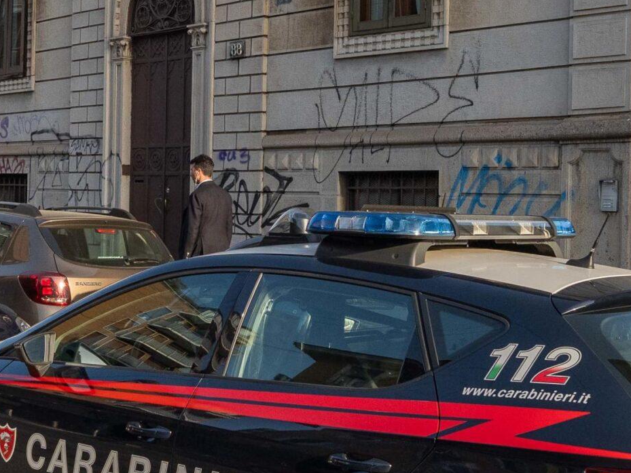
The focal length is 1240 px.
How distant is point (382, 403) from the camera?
3835 millimetres

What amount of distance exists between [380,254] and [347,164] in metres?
9.25

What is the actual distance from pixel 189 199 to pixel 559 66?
11.7ft

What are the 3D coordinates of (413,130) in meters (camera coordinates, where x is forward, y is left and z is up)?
(12.65, -0.97, 1.07)

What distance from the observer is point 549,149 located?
11.5 meters

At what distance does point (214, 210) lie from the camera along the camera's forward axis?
11.4 m

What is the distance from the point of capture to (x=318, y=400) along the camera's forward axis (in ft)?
13.0

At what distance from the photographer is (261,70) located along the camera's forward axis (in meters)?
14.4

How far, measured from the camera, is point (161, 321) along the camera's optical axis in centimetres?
459

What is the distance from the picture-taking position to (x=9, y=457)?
192 inches

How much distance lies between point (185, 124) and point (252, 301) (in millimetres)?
11517

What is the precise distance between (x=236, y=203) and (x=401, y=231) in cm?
1056

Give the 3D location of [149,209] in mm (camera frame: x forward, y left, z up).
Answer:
(16122, 2186, 359)

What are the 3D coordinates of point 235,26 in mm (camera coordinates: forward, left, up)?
(14794, 971, 2524)

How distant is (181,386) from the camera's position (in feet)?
14.3

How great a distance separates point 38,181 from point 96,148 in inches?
62.9

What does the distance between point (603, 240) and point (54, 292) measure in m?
4.78

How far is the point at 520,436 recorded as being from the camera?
3550 mm
